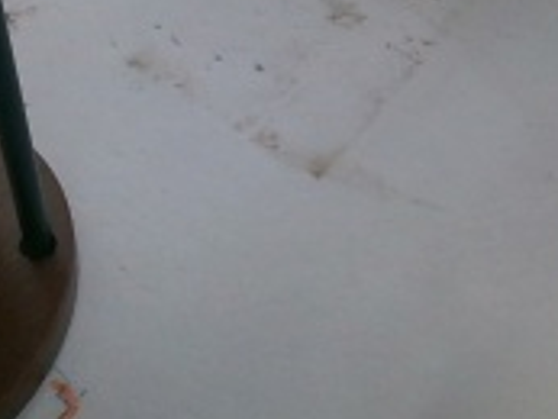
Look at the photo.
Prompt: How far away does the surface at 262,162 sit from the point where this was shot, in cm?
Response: 20.1 cm

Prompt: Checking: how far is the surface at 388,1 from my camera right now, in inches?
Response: 10.0 in

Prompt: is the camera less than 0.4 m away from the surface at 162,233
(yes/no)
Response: yes

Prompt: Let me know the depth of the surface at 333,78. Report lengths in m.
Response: 0.226 m

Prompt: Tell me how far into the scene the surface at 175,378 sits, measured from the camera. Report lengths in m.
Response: 0.160 m

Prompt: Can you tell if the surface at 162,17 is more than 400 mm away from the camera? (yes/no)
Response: no

